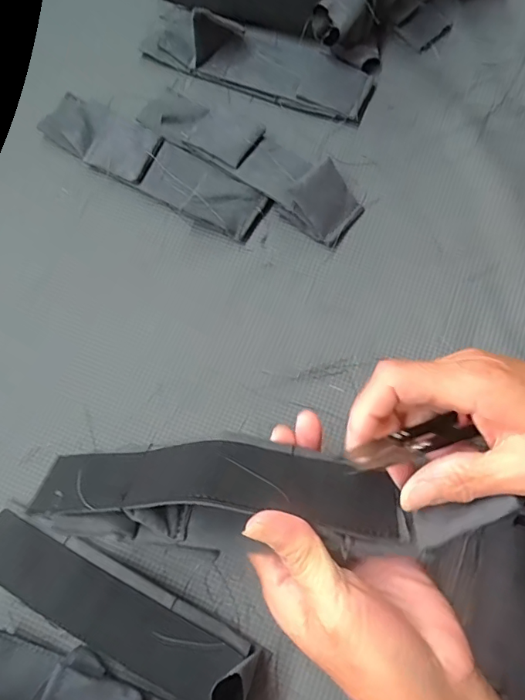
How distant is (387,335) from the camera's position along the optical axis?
352 millimetres

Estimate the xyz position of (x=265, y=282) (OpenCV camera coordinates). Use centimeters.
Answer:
(0.3, -5.2, 36.8)

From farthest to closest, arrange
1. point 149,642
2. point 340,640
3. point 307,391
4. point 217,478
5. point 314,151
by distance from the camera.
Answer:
point 314,151
point 307,391
point 149,642
point 217,478
point 340,640

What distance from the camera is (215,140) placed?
38.4cm

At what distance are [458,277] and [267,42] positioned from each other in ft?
0.879

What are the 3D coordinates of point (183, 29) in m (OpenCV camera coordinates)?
(-0.070, -0.284, 0.428)

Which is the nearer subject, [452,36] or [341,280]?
[341,280]

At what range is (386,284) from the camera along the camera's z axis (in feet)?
1.204

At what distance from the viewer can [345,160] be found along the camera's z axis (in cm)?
39.3

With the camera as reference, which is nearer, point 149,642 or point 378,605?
point 378,605

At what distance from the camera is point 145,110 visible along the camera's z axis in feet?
1.347

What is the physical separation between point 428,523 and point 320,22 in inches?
15.18

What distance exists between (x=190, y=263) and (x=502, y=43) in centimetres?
33.5

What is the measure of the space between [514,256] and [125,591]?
1.172ft

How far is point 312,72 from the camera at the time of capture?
406mm

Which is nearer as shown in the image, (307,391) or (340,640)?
(340,640)

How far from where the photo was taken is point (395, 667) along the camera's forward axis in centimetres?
18.5

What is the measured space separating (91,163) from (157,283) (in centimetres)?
12.0

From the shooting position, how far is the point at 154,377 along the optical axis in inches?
13.65

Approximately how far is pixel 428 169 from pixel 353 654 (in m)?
0.351

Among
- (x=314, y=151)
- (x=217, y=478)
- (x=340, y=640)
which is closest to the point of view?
(x=340, y=640)

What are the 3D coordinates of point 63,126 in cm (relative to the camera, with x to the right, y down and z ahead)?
(-16.5, -18.5, 39.9)

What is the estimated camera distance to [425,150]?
398 millimetres
